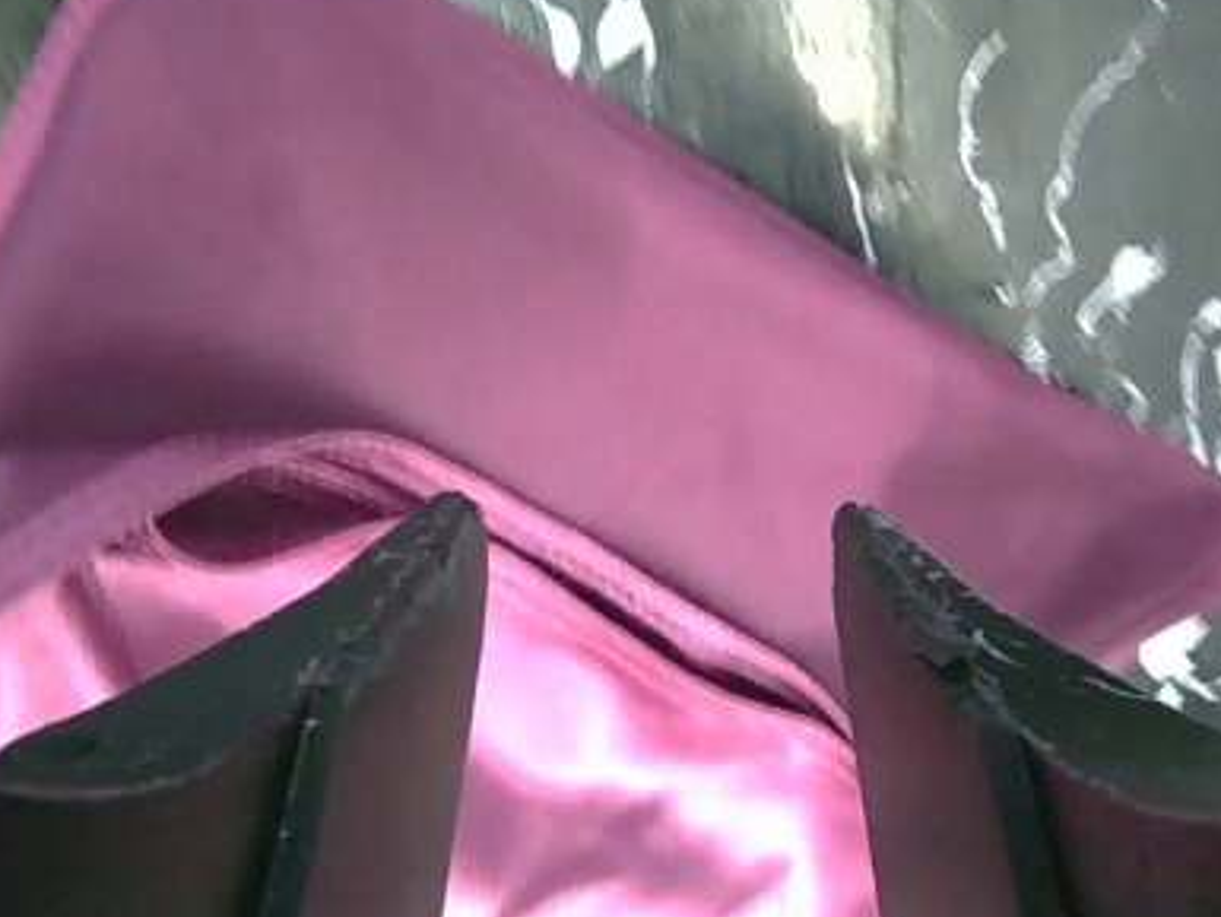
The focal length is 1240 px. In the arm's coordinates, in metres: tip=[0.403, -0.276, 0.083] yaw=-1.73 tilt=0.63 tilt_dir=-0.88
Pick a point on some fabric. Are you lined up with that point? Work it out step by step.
Fabric: pixel (309, 261)
Going straight down, the gripper lands at: (499, 344)
Offset right in the picture: about -0.029 m
Offset up in the picture: about 0.018 m
Picture right, in the arm's axes = (cos(yaw), sin(yaw)) = (cos(-1.73), sin(-1.73)) = (-0.159, -0.987)
Picture up, in the arm's axes = (-sin(yaw), cos(yaw)) = (0.987, -0.159)
Move = offset right * picture right + offset up * picture up = -0.029 * (-0.159, -0.987) + 0.018 * (0.987, -0.159) = (0.022, 0.026) m
New position = tip + move = (0.403, -0.276) + (0.022, 0.026) = (0.425, -0.250) m
Length of the move = sqrt(0.022^2 + 0.026^2) = 0.034 m
Lined up (within 0.02 m)? 0.034 >= 0.02, so no
